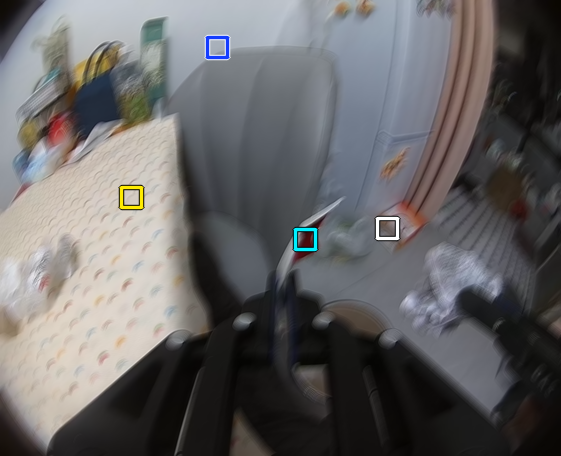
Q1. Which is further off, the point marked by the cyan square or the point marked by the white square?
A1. The point marked by the white square

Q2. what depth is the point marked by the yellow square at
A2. 23.7 cm

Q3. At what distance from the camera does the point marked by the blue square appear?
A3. 67.1 cm

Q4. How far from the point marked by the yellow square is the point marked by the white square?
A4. 117.2 cm

